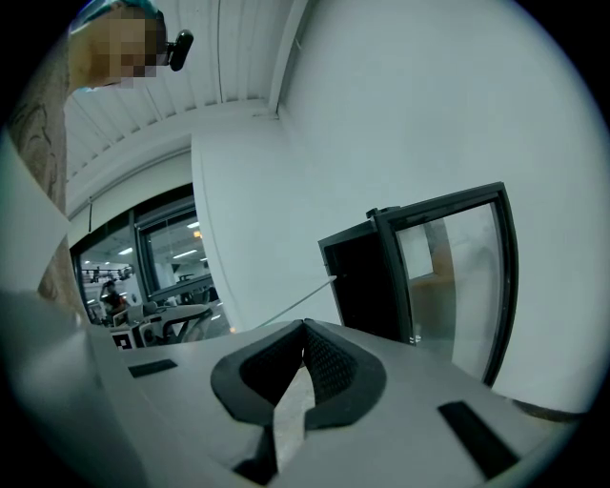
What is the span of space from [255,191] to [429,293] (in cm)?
132.5

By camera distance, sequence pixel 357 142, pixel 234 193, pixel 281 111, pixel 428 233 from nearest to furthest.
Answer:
pixel 428 233, pixel 357 142, pixel 234 193, pixel 281 111

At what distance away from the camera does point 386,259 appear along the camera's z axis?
0.258 meters

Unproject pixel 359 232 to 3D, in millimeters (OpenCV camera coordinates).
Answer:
(146, -36, 373)

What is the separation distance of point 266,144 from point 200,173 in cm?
71.5

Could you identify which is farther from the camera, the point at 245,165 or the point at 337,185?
the point at 245,165

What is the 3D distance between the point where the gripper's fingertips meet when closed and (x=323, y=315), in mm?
1292

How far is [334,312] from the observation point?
50.19 inches

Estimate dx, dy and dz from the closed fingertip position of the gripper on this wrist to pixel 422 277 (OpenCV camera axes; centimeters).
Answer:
(26.5, 1.8, 15.5)

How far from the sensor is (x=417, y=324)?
0.261m

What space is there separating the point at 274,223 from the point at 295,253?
1.044ft

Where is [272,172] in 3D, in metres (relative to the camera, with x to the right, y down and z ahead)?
(-0.319, -0.702, 1.267)

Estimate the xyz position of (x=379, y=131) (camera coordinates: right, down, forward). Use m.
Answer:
(0.366, -0.565, 0.552)

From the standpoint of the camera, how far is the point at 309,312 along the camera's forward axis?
47.39 inches

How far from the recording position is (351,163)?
811 millimetres

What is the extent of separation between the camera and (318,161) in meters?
1.097

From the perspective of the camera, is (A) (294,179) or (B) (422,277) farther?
(A) (294,179)

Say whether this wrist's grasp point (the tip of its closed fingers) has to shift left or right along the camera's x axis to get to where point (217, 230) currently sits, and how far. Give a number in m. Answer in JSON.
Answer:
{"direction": "left", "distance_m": 0.705}

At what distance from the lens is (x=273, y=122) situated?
1.353 metres

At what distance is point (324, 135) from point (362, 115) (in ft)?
1.324

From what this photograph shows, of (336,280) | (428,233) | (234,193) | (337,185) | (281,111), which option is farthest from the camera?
(281,111)

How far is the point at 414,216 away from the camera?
23.9 centimetres

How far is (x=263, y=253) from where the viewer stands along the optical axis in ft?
3.790

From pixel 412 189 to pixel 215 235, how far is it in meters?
1.314

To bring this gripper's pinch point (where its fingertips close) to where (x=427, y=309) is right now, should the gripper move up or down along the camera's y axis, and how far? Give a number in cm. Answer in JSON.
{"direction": "down", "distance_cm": 9.5}

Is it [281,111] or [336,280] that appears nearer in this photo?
[336,280]

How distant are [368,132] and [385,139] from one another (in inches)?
4.92
